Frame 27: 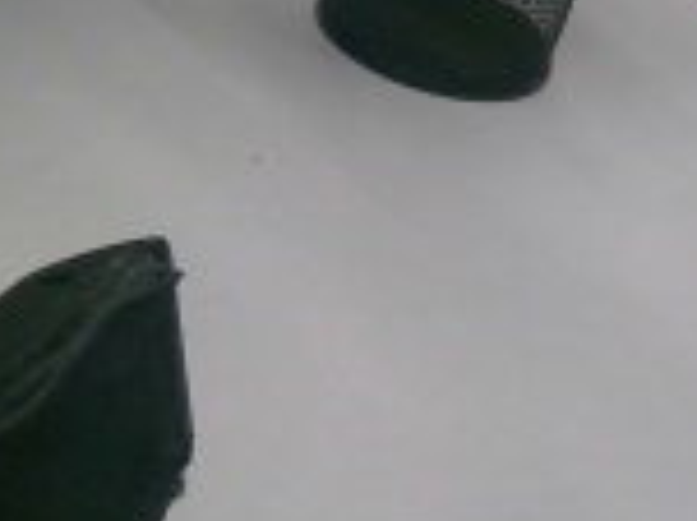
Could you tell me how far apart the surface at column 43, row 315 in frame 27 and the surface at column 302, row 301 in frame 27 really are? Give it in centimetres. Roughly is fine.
~15 cm
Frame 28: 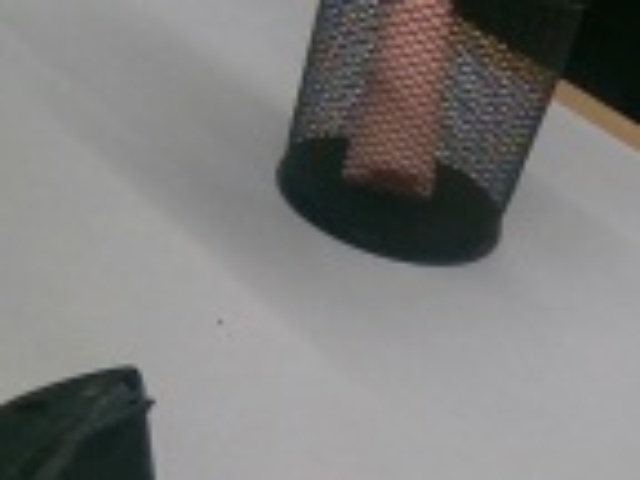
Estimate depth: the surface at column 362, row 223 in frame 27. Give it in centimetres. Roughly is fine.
~26 cm
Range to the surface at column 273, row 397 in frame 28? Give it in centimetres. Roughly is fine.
~25 cm
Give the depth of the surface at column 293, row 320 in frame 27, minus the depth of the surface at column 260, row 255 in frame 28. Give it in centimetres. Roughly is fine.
-8 cm
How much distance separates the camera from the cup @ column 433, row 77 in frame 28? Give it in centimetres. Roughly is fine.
~30 cm
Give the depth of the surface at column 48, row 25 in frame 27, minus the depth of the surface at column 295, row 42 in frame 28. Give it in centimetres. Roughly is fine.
-18 cm
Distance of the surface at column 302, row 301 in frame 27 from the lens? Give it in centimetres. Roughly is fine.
~23 cm
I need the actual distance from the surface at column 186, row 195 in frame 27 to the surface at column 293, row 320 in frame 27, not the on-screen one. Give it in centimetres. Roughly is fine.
~5 cm
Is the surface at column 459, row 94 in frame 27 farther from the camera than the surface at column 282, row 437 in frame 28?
yes
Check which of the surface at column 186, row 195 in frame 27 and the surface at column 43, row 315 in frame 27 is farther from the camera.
the surface at column 186, row 195 in frame 27
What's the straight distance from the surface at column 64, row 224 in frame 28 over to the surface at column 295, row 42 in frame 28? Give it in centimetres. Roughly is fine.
~22 cm
